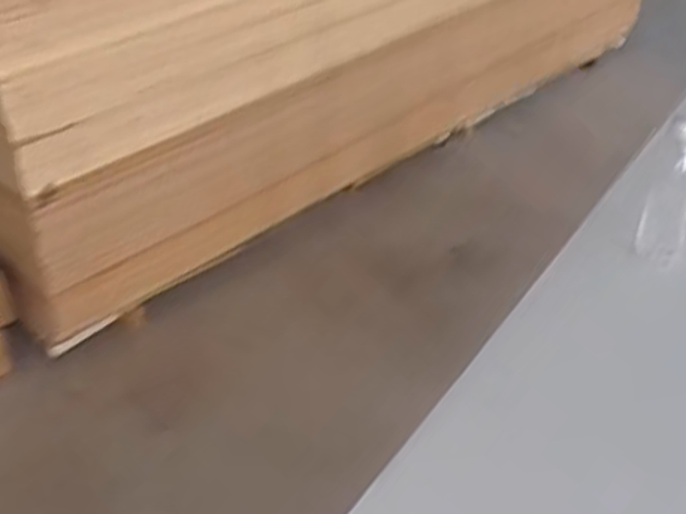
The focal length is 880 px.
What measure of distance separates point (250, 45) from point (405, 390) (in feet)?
2.909

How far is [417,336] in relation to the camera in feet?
6.791

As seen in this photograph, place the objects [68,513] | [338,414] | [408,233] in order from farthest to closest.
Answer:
[408,233] → [338,414] → [68,513]

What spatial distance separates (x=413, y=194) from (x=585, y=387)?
1416 mm

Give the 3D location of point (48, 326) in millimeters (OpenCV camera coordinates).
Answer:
(-642, 152, 1921)

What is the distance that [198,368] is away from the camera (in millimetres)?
1951

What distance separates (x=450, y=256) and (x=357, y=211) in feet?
0.899

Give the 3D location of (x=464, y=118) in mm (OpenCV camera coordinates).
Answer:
(392, -448, 2837)

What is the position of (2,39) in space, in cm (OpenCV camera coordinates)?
(-61.4, -39.2, 158.9)

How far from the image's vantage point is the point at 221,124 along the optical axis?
6.662 ft

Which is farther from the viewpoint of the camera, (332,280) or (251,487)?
(332,280)

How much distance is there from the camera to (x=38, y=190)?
1.785 m

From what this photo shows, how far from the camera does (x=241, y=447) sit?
1.857 m

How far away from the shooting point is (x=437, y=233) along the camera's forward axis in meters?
2.335

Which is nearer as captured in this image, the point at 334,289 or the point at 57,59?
the point at 57,59

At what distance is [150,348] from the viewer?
1989mm

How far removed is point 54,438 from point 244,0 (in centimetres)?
106.3

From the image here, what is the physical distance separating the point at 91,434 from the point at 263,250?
62.3cm

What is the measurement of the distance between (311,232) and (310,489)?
2.207ft

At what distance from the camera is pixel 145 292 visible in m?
2.074

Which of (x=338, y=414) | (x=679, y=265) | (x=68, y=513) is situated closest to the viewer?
(x=679, y=265)

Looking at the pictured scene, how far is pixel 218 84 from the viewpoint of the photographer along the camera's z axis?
2020 millimetres
